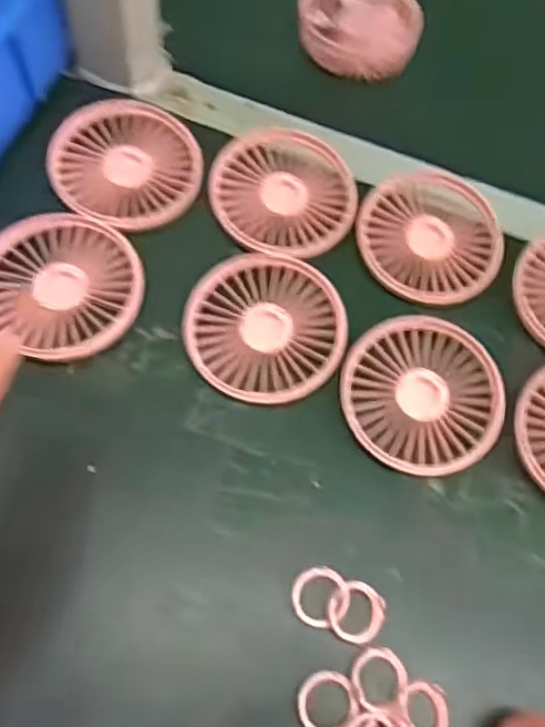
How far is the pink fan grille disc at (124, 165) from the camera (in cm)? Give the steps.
Endpoints: (45, 165), (203, 165)
Real size ~ 9.9 cm
Size in pixels = 203 - 45 = 158 px
Focal length ~ 700 px
Distance = focal length * real size / size in pixels = 700 * 9.9 / 158 = 43.9 cm
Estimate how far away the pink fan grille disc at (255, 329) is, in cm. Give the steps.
Endpoints: (182, 329), (347, 329)
Real size ~ 9.4 cm
Size in pixels = 347 - 182 = 165 px
Distance = focal length * real size / size in pixels = 700 * 9.4 / 165 = 39.9 cm
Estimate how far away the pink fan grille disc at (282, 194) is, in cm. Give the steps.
Endpoints: (207, 193), (357, 193)
Real size ~ 9.4 cm
Size in pixels = 357 - 207 = 150 px
Distance = focal length * real size / size in pixels = 700 * 9.4 / 150 = 43.9 cm
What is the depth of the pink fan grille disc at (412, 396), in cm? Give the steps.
Endpoints: (340, 398), (506, 398)
Real size ~ 9.2 cm
Size in pixels = 506 - 340 = 166 px
Distance = focal length * real size / size in pixels = 700 * 9.2 / 166 = 38.8 cm
